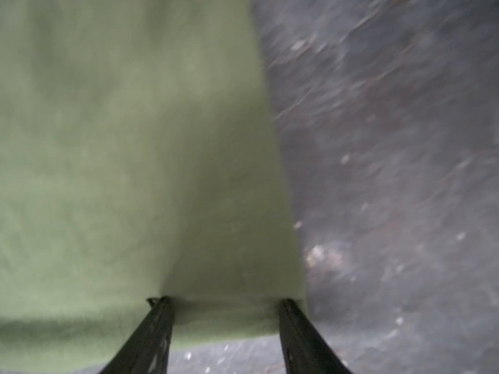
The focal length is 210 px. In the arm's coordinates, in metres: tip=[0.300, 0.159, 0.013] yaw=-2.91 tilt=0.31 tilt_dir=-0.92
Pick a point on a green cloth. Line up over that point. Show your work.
Green cloth: pixel (99, 66)
Where the gripper would land: (226, 301)
Gap right in the picture ≈ -0.043 m
Gap up in the picture ≈ 0.092 m
Picture right, in the arm's axes = (cos(yaw), sin(yaw)) = (cos(-2.91), sin(-2.91)) = (-0.973, -0.230)
Picture up, in the arm's axes = (-sin(yaw), cos(yaw)) = (0.230, -0.973)
Move = gap right · picture right + gap up · picture up = -0.043 · (-0.973, -0.230) + 0.092 · (0.230, -0.973) = (0.063, -0.080) m
New position = tip + move = (0.300, 0.159) + (0.063, -0.080) = (0.363, 0.079) m
Distance to move = √(0.063² + (-0.080)²) = 0.102 m
Lined up to begin with (within 0.02 m)? 0.102 ≥ 0.02, so no
